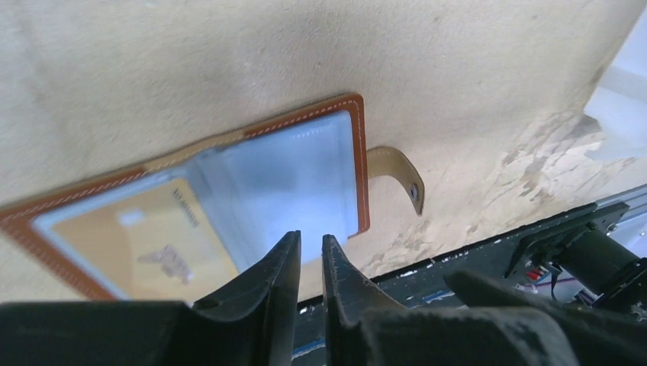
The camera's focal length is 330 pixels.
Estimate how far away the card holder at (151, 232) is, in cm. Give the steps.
Real size: about 18.2 cm
Opposite edges: (51, 269), (400, 152)
Size in pixels = sqrt((400 - 51)^2 + (269 - 152)^2) = 368 px
Depth = focal length * real size / size in pixels = 330 * 18.2 / 368 = 16.3 cm
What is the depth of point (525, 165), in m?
0.275
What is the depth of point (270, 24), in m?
0.125
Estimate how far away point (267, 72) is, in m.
0.136
